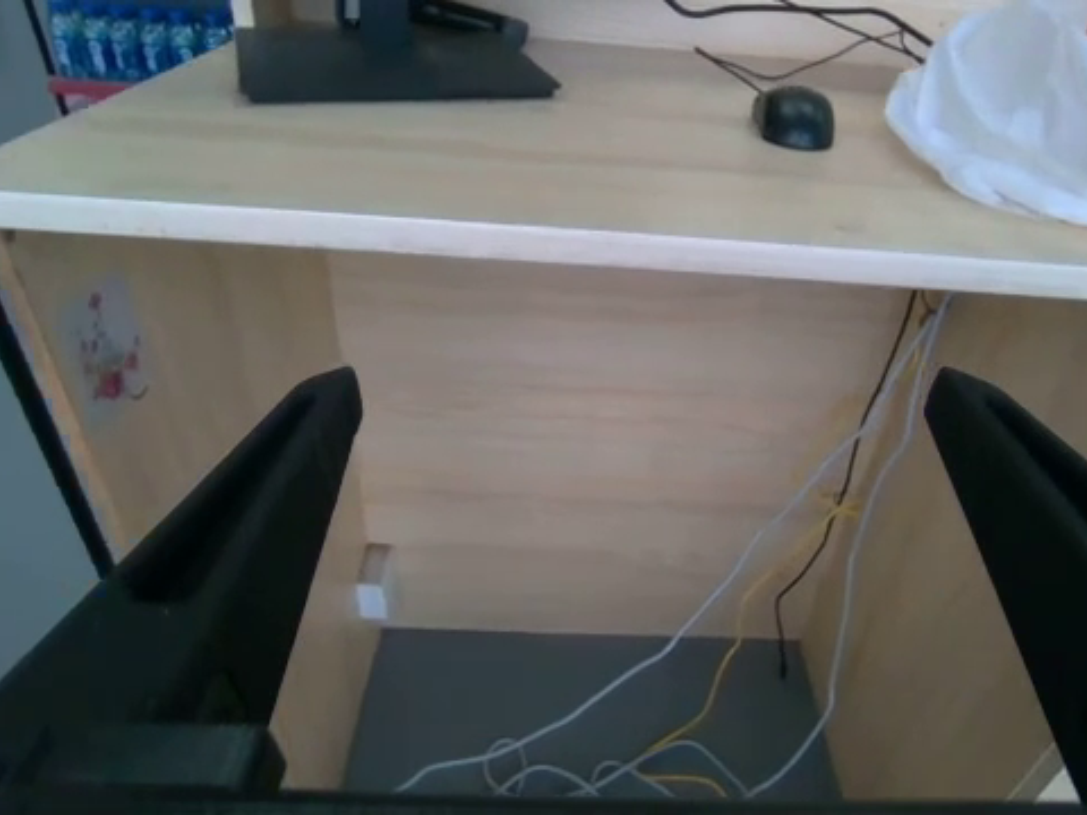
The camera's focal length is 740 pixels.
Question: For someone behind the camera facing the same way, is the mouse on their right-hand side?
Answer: yes

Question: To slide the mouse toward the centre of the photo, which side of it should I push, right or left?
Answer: right

